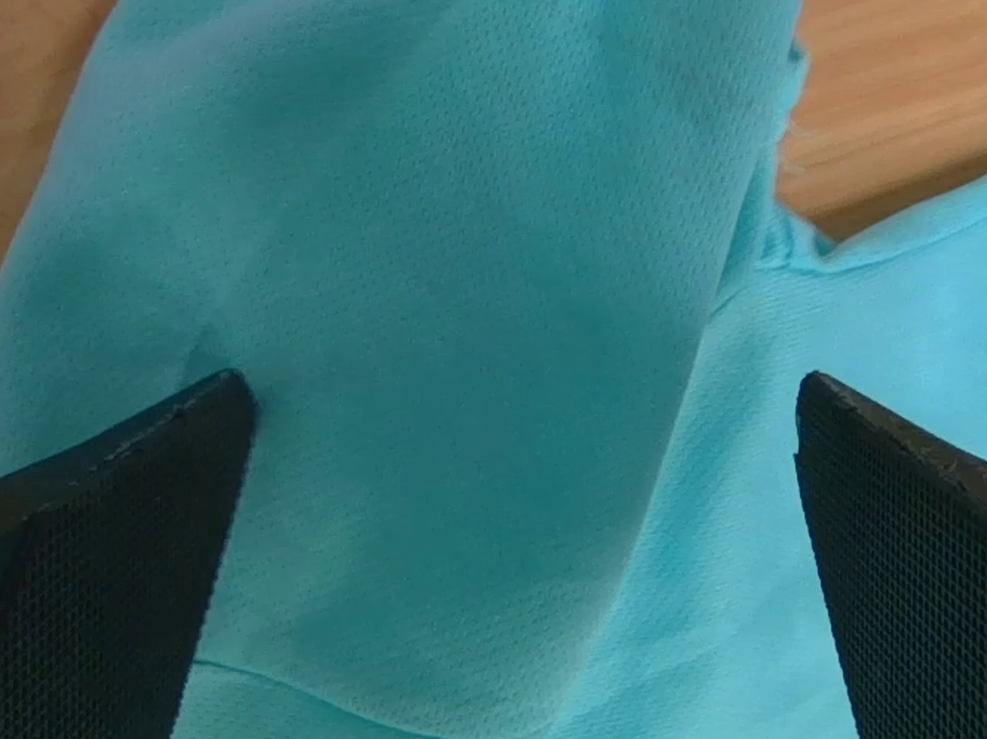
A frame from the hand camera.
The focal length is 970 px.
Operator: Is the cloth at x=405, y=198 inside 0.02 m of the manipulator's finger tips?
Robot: no
